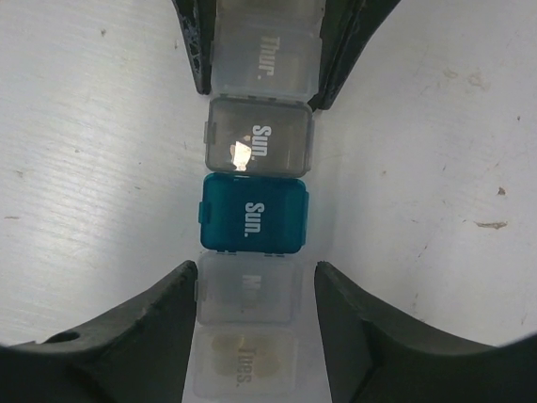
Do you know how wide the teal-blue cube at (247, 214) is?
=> Around 2.7cm.
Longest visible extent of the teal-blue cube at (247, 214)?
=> Around 4.0cm.
